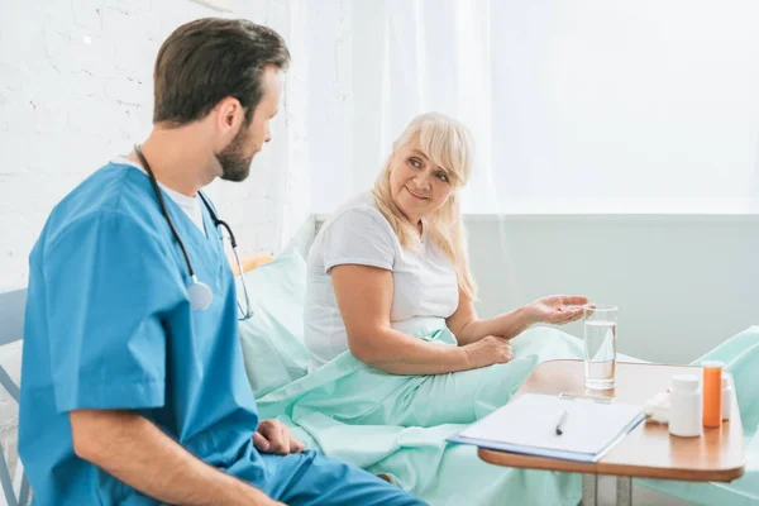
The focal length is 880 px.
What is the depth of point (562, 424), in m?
1.153
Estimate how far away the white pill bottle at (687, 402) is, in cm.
115.1
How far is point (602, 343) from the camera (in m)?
1.411
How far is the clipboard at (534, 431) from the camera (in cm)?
116.1
